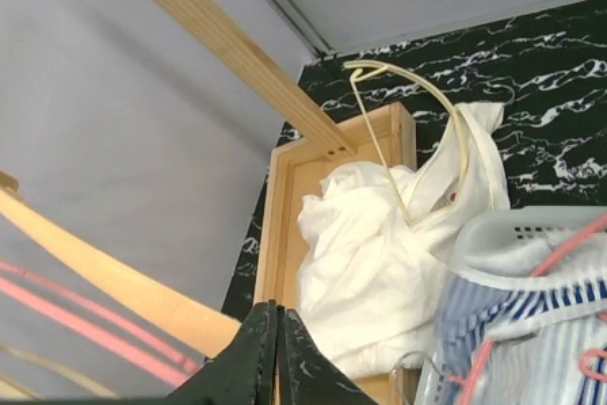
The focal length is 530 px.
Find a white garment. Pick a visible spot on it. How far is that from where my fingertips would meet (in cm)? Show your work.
Where the fingertips would meet: at (281, 317), depth ~ 14.9 cm
White garment: at (371, 276), depth ~ 61.7 cm
Forward = object depth - fingertip depth = 61.7 - 14.9 = 46.8 cm
Right of the fingertips ~ 10.0 cm
Down from the fingertips ~ 1.4 cm
Straight-line distance = sqrt(forward**2 + right**2 + down**2) = sqrt(46.8**2 + 10.0**2 + 1.4**2) = 47.9 cm
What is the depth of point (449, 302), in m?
0.54
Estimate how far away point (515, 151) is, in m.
0.67
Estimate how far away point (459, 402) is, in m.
0.50
